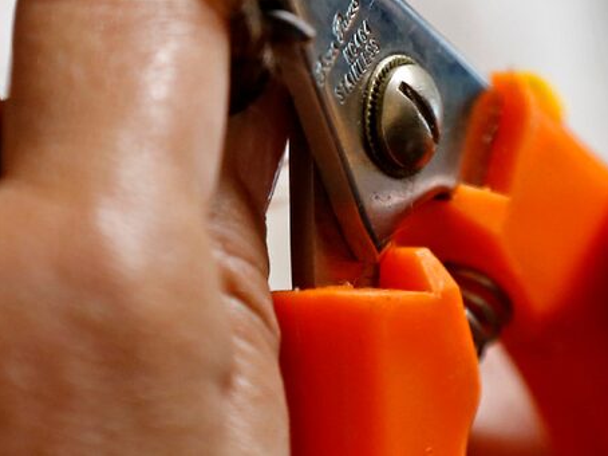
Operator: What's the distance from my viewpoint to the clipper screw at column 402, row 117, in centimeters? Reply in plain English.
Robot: Seen from the camera, the clipper screw at column 402, row 117 lies at a depth of 17 centimetres.
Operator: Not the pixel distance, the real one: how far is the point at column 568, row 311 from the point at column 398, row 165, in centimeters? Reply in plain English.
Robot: A straight line from the point at column 568, row 311 to the point at column 398, row 165 would be 4 centimetres long.
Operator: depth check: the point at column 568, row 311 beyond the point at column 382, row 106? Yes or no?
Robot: yes
